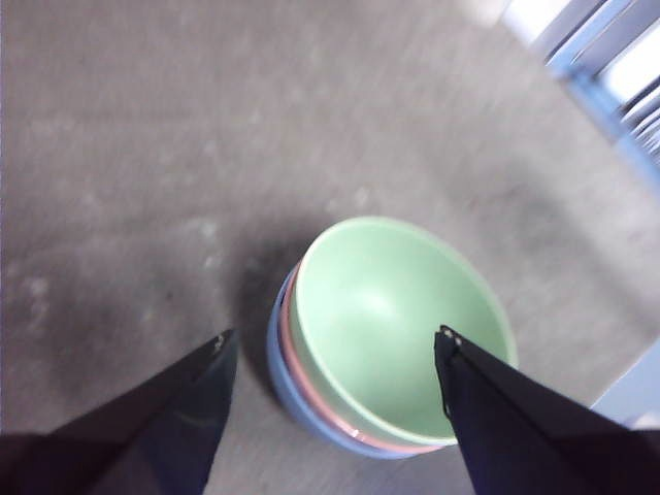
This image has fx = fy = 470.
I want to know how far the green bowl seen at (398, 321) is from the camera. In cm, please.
37.6 cm

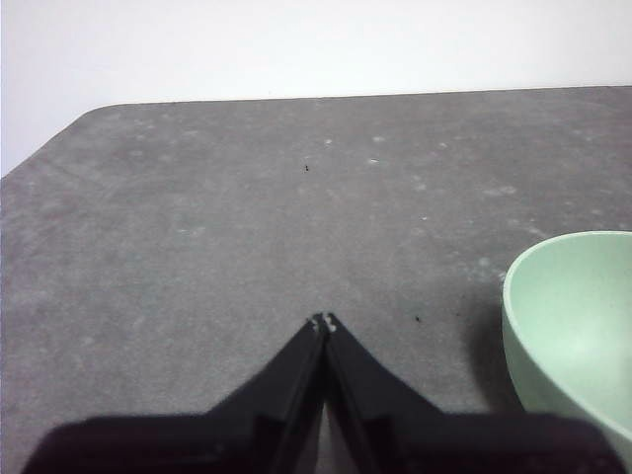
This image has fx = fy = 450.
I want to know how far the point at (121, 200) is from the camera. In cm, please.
46.0 cm

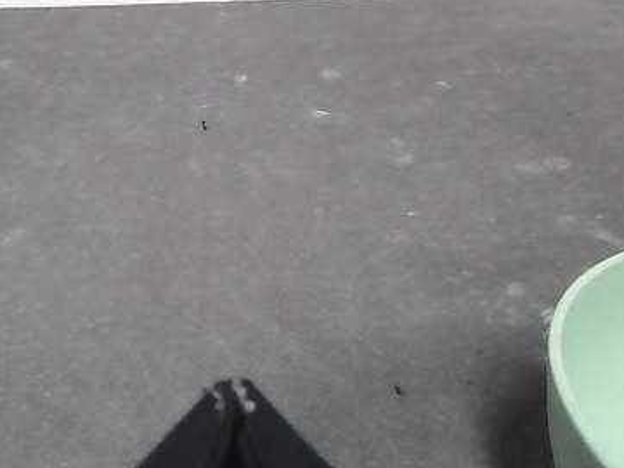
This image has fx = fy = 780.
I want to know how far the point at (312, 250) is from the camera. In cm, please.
39.3 cm

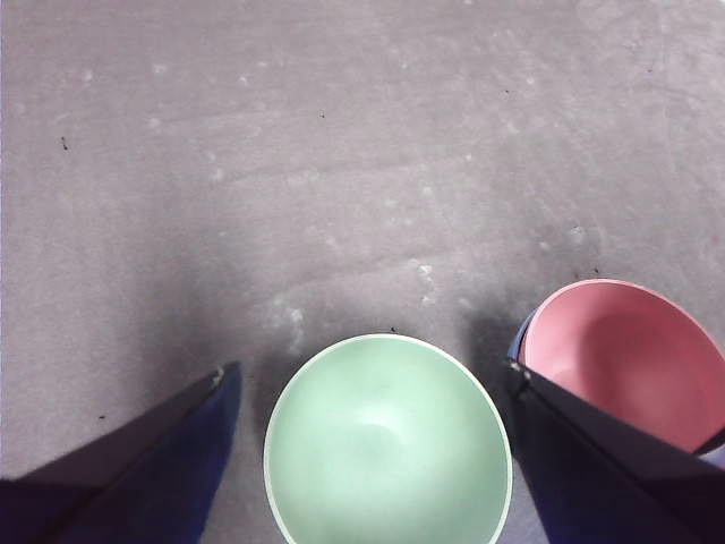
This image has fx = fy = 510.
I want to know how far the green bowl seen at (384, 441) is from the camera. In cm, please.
38.3 cm

